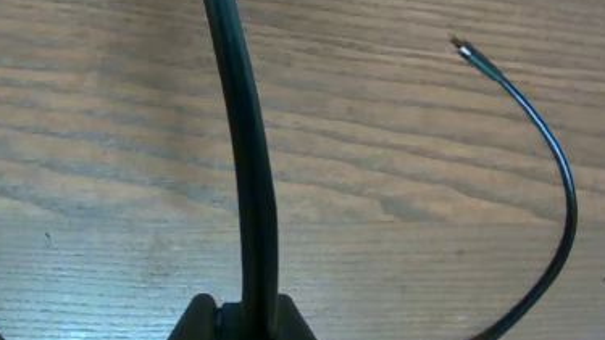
The surface at (426, 179) sits 0.296 m from the camera.
Seen from the camera, the surface at (383, 111) lies at a depth of 0.287 m.
The camera depth at the surface at (404, 65) is 0.290 m.
Depth-wise, of the surface at (216, 331) and the surface at (421, 113), the nearer is the surface at (216, 331).
Going straight from the surface at (373, 202) to the surface at (421, 113) covers 0.056 m.
The camera depth at the surface at (297, 282) is 0.277 m.
The image puts the surface at (373, 202) at a depth of 0.288 m.
